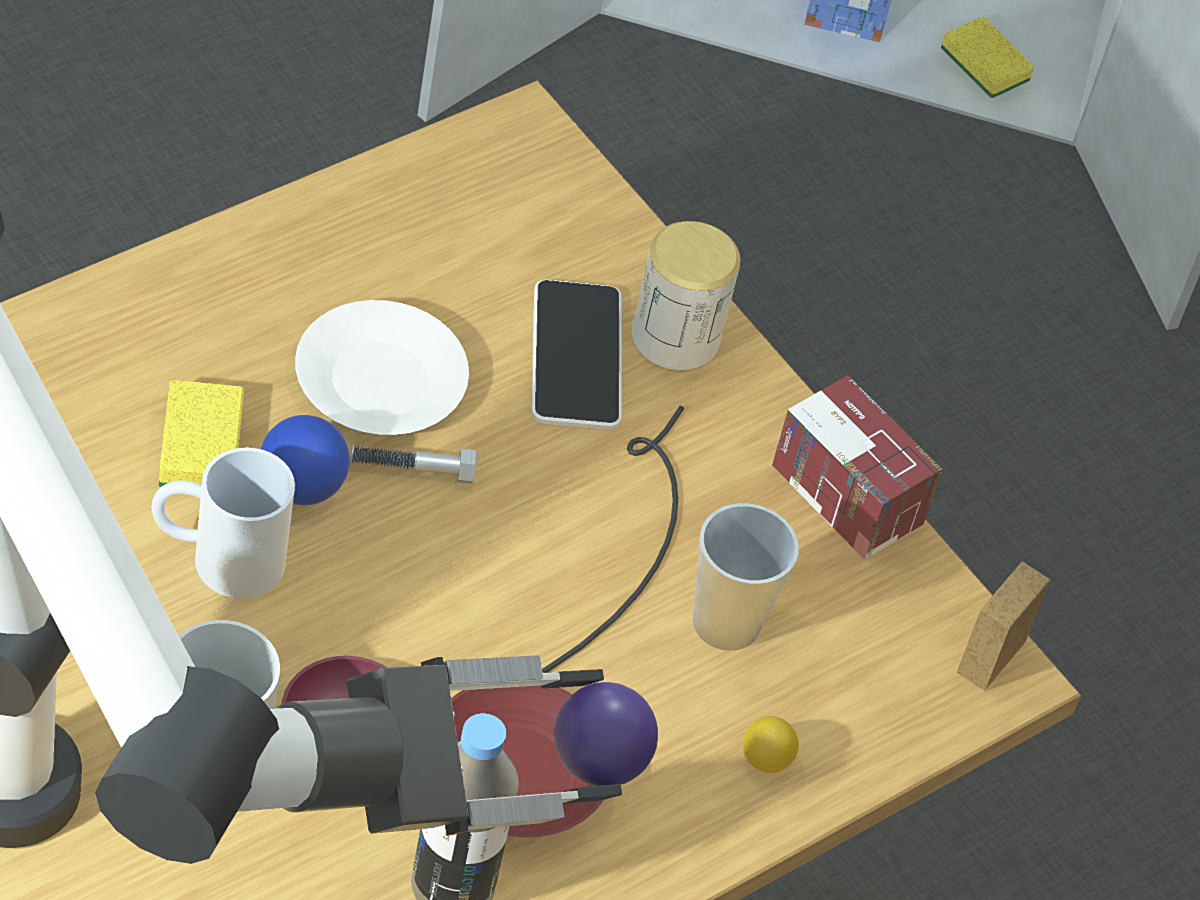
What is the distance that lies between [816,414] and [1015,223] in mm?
1442

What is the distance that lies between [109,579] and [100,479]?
28.85 inches

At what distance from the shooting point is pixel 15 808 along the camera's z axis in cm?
257.9

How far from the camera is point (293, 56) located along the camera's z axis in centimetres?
425.2

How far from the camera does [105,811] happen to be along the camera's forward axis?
206.9 centimetres

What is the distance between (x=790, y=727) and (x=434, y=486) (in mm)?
359

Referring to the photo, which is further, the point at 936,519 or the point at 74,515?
the point at 936,519

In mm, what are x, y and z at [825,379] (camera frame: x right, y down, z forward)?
(255, -80, 4056)

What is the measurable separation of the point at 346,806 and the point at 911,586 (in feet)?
2.74

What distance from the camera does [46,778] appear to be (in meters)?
2.59

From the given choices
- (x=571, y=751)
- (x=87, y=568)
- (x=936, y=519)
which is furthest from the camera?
(x=936, y=519)

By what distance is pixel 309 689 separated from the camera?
2706 mm

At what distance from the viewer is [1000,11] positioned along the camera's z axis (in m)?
4.46

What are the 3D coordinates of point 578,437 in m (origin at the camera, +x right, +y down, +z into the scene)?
(-0.017, -0.010, 2.909)

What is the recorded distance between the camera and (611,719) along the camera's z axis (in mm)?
2251

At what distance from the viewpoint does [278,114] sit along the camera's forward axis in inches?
164.99
